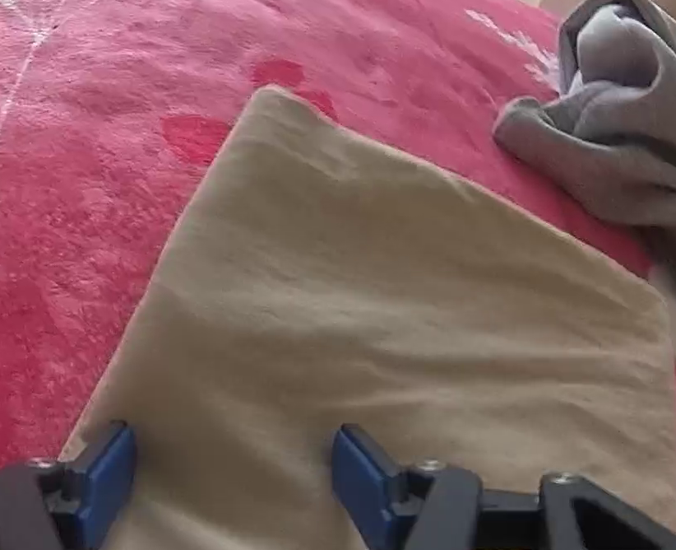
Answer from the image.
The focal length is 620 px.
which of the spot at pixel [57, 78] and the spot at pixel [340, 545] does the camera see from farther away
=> spot at pixel [57, 78]
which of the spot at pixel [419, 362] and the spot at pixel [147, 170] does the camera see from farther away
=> spot at pixel [147, 170]
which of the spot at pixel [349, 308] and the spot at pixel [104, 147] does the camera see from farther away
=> spot at pixel [104, 147]
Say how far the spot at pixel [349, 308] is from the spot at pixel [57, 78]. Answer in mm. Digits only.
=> 216
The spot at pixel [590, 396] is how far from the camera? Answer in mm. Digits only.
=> 195
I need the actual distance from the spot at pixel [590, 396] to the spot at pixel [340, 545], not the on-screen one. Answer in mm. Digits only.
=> 105
